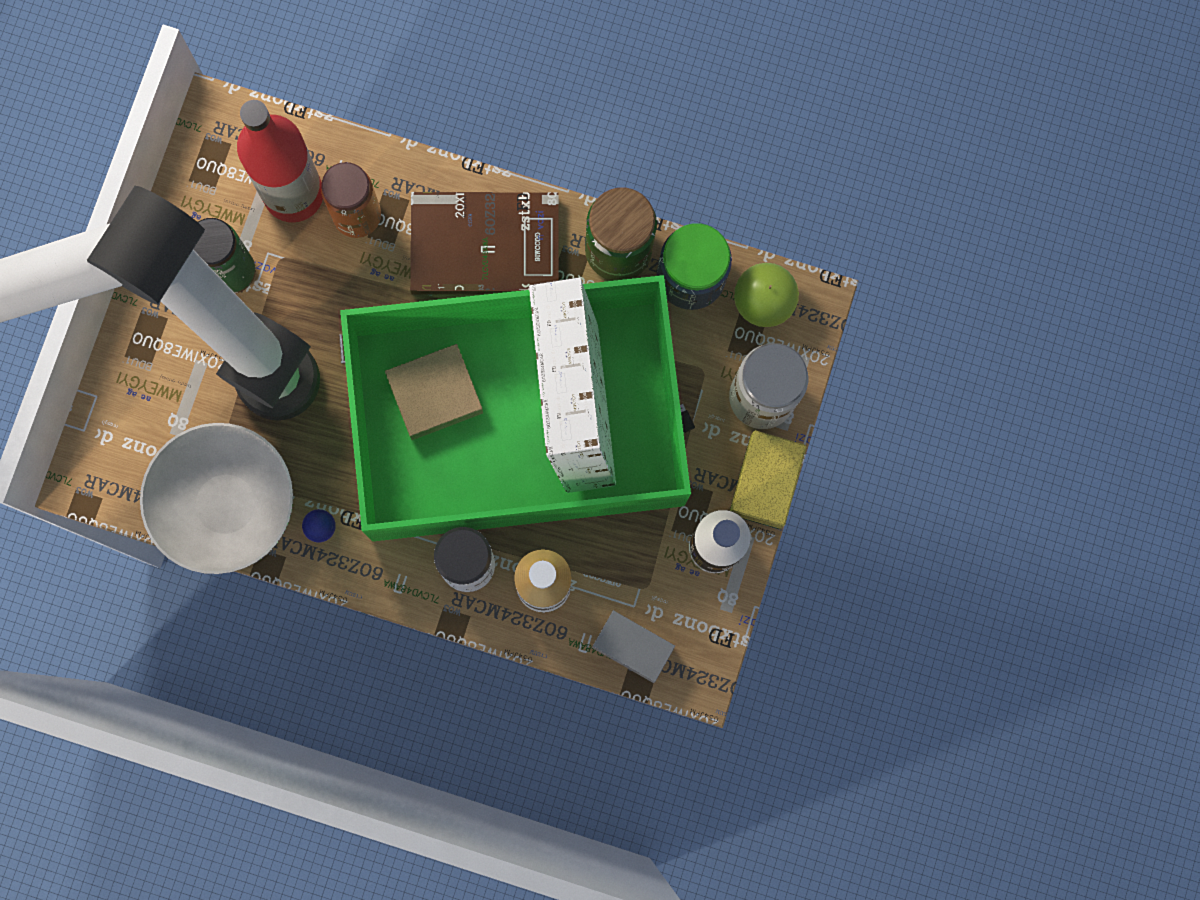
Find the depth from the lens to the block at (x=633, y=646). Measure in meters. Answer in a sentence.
The block at (x=633, y=646) sits about 2.20 m away.

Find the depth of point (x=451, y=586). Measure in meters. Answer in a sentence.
Point (x=451, y=586) sits about 2.23 m away.

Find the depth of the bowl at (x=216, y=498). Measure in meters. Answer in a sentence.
The bowl at (x=216, y=498) sits about 2.25 m away.

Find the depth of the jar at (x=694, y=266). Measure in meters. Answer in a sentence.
The jar at (x=694, y=266) sits about 2.20 m away.

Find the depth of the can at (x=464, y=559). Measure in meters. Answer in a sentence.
The can at (x=464, y=559) sits about 2.13 m away.

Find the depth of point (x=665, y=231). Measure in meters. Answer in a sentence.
Point (x=665, y=231) sits about 2.32 m away.

